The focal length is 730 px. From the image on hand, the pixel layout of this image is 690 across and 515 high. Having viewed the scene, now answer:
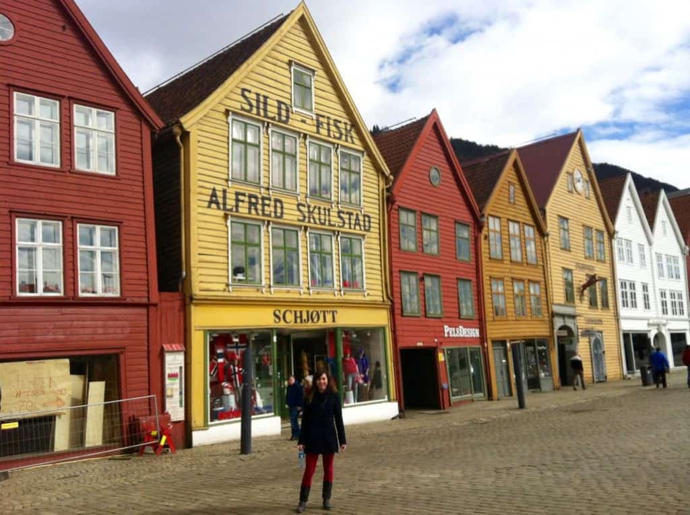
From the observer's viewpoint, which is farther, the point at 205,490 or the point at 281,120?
the point at 281,120

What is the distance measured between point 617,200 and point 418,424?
91.2ft

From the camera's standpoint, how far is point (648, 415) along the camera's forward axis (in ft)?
60.9

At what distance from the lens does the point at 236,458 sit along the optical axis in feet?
48.0

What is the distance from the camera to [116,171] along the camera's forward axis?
1706 cm

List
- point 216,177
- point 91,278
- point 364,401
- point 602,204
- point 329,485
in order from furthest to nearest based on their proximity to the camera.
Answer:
point 602,204, point 364,401, point 216,177, point 91,278, point 329,485

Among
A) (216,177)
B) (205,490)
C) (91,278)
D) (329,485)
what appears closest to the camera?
(329,485)

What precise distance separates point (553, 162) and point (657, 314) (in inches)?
560

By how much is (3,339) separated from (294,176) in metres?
9.58

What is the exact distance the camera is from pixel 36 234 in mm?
15484

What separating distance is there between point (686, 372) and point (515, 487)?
131 feet

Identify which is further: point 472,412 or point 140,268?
point 472,412

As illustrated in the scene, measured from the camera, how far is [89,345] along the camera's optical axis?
626 inches

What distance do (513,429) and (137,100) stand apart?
11980 mm

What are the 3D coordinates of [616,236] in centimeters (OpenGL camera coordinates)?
(1556, 120, -4169)

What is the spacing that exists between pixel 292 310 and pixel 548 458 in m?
10.0

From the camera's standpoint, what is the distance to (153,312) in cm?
1712

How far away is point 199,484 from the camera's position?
1144cm

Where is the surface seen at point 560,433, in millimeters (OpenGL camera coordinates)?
(4639, -3804, -15656)

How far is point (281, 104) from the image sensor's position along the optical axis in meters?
21.2

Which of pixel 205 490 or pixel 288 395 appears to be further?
pixel 288 395

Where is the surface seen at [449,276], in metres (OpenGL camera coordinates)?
(3.95, -0.72, -27.56)

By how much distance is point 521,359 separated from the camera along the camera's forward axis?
30.9 meters
